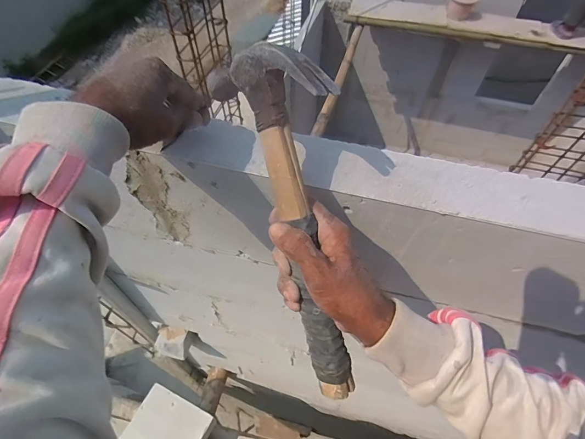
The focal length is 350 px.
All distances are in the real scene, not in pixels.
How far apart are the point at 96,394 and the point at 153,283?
0.579 meters

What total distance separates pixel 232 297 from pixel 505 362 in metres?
0.494

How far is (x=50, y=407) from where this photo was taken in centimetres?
16.4

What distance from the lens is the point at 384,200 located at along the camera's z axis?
35.3cm

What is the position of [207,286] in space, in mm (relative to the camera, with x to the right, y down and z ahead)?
(-167, 132, 682)

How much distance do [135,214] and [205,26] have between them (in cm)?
126.4

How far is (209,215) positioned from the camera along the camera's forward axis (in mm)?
458

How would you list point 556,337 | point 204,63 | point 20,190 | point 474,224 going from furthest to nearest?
1. point 204,63
2. point 556,337
3. point 474,224
4. point 20,190

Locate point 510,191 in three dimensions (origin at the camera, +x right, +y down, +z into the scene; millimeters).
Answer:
(229, -29, 364)

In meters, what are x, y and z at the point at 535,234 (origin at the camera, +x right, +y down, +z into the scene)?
(0.236, 0.014, 0.337)

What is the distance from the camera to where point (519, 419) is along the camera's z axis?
0.941 ft

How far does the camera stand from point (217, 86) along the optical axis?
1.065 feet

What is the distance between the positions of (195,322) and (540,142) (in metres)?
1.381

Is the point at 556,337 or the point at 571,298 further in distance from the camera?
the point at 556,337

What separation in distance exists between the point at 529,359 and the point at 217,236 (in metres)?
0.545

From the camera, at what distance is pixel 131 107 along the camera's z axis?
265 mm

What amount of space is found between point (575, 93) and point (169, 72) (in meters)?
1.382

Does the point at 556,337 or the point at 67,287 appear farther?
the point at 556,337

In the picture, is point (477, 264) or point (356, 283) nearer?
point (356, 283)

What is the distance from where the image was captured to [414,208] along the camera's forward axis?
0.351 meters

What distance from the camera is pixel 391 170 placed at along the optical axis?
37.6 cm

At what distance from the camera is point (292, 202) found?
1.018ft

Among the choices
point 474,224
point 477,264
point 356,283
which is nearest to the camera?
point 356,283
